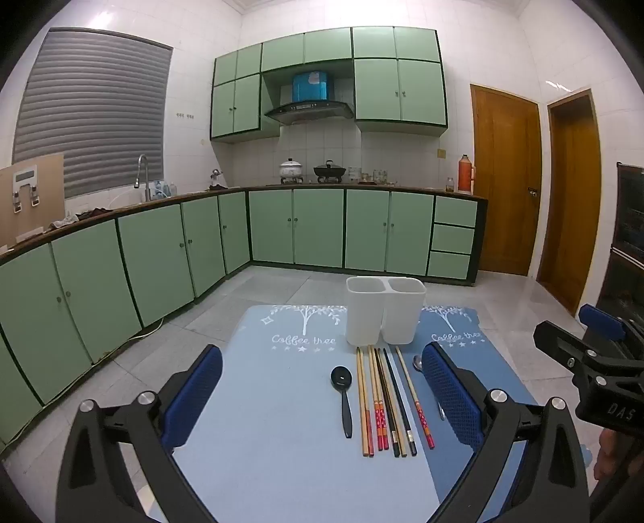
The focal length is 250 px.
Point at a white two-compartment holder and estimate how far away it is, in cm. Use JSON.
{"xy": [387, 304], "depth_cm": 44.0}
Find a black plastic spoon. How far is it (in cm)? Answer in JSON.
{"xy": [341, 376], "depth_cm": 38.1}
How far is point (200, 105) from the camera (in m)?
1.89
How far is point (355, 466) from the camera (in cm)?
23.5
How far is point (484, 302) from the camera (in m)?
1.64
